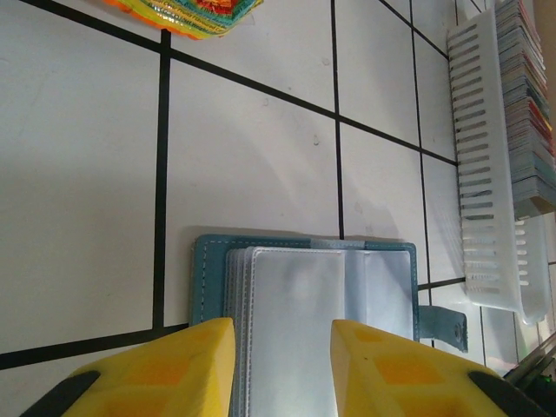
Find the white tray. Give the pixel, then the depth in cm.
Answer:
(481, 174), 27.8 cm

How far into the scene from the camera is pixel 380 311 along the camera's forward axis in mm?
185

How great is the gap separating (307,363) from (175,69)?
12.7cm

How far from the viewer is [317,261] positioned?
0.148 metres

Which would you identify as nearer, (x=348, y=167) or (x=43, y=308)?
(x=43, y=308)

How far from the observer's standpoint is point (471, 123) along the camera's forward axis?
288mm

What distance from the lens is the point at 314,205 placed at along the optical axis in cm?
17.0

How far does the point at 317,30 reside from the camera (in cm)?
18.6

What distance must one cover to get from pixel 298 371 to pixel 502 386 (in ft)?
0.300

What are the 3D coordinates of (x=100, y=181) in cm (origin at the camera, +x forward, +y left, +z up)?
(10.6, 5.4, 0.9)

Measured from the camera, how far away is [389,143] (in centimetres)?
22.6

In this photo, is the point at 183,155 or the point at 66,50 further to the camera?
the point at 183,155

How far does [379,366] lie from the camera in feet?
0.219

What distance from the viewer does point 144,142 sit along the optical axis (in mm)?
116

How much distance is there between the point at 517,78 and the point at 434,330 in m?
0.207

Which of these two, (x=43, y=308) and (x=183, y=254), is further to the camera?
(x=183, y=254)

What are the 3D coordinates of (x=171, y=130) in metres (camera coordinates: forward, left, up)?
(0.123, 0.038, 0.029)

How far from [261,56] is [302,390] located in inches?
5.74
